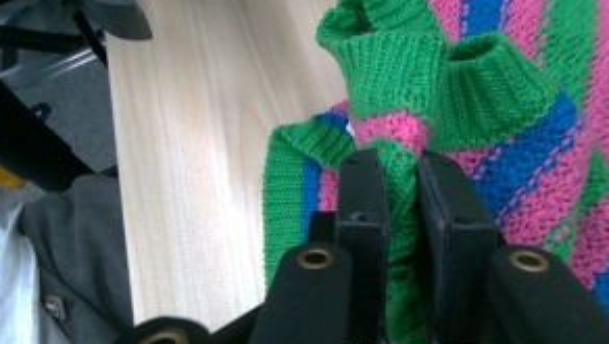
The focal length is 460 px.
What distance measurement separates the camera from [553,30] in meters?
0.151

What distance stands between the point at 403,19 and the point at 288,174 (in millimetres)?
76

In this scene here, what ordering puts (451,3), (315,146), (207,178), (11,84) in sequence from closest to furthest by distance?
(451,3) → (315,146) → (207,178) → (11,84)

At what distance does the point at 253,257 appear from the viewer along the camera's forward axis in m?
0.191

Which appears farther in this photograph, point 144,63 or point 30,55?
point 30,55

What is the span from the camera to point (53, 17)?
1413 millimetres

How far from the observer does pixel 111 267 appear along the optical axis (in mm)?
326

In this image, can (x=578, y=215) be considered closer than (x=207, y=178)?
Yes

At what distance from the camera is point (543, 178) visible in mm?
111

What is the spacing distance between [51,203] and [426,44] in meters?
0.358

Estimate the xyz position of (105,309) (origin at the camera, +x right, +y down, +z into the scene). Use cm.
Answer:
(-12.9, 9.0, 31.4)

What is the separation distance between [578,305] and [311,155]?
5.38 inches

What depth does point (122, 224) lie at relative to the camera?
34.0cm

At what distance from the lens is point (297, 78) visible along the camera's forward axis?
21.8 cm

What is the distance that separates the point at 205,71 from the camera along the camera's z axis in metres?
0.240

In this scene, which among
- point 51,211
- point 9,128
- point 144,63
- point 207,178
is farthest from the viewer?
point 9,128

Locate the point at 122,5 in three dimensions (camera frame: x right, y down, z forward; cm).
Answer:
(-5.1, -4.7, 13.2)

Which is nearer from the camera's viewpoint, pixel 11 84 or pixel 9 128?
pixel 9 128

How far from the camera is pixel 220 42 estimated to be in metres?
0.244

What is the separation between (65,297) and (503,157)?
11.91 inches

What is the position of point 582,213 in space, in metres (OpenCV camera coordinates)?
(0.082, 0.012, 0.125)

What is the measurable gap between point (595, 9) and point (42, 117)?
4.379ft

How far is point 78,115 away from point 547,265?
1298 mm
